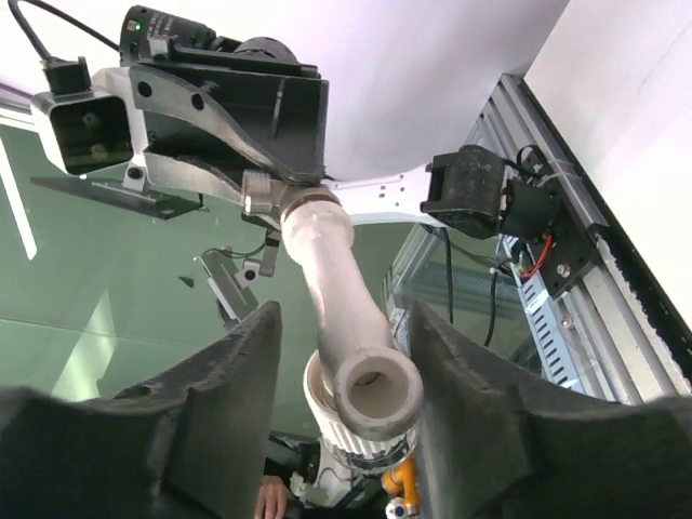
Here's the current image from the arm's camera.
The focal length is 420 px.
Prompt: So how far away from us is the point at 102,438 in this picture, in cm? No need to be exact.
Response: 4

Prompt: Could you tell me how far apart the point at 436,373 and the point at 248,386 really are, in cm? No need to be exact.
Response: 4

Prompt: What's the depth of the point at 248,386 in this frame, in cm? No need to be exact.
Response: 9

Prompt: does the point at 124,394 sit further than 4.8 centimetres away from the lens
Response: yes

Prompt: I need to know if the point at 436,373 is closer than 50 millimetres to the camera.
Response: no

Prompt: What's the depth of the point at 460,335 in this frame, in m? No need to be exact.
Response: 0.11

